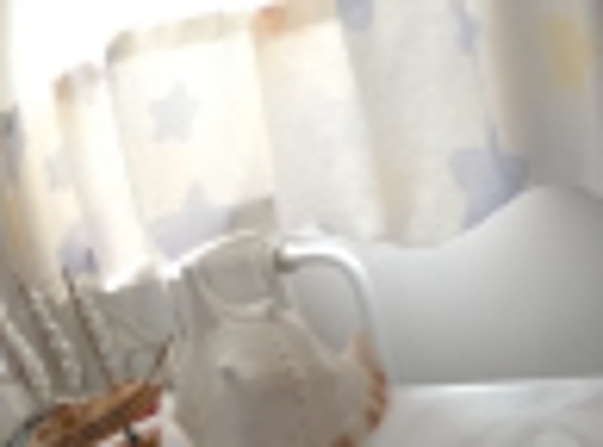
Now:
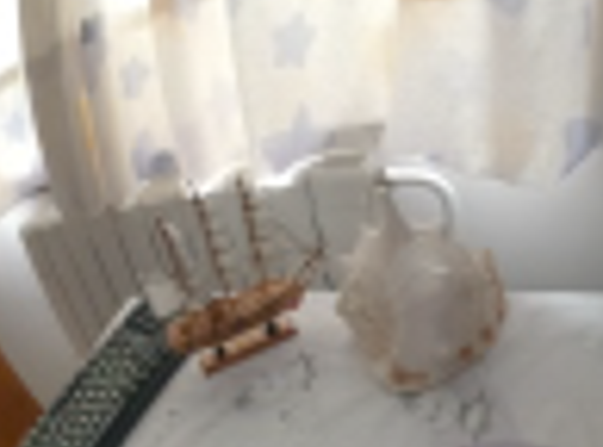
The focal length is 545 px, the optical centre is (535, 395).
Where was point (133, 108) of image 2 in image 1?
[60, 200]
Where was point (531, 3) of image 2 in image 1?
[378, 9]
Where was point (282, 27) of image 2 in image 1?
[161, 100]
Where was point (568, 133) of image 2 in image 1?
[459, 168]
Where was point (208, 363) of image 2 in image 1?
out of view
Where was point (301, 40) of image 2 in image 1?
[182, 111]
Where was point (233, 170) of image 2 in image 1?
[145, 261]
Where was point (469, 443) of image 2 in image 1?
out of view
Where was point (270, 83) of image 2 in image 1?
[153, 162]
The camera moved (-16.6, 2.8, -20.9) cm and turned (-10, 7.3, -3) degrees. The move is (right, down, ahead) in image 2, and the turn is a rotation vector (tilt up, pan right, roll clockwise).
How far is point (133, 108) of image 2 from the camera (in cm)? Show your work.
Match in image 1: (60, 200)
Lens distortion: too large to triangulate
Depth ≈ 61.1 cm
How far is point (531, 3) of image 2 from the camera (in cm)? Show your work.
Match in image 1: (378, 9)
Lens distortion: too large to triangulate
Depth ≈ 51.9 cm
